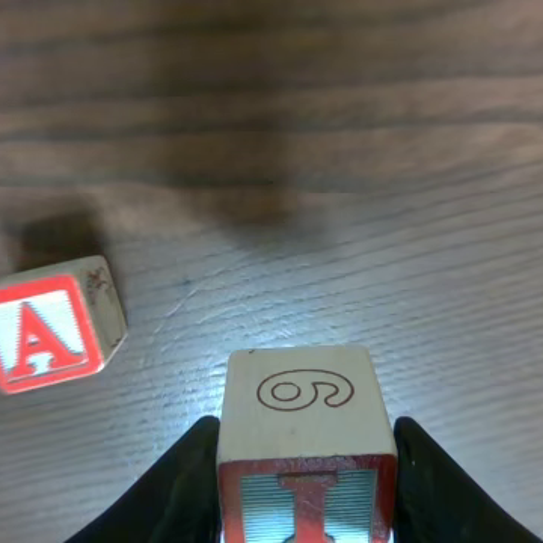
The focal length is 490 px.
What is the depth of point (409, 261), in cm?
17.2
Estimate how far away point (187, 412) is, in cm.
17.3
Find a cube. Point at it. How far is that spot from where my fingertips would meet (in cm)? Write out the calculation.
Where the fingertips would meet: pixel (295, 445), depth: about 9.5 cm
Cube: pixel (305, 444), depth: about 8.1 cm
Forward = object depth - fingertip depth = 8.1 - 9.5 = -1.4 cm
Right of the fingertips: about 0.2 cm
Down from the fingertips: about -0.5 cm
Total distance = sqrt(forward^2 + right^2 + down^2) = sqrt((-1.4)^2 + 0.2^2 + (-0.5)^2) = 1.5 cm
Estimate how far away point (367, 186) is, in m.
0.17
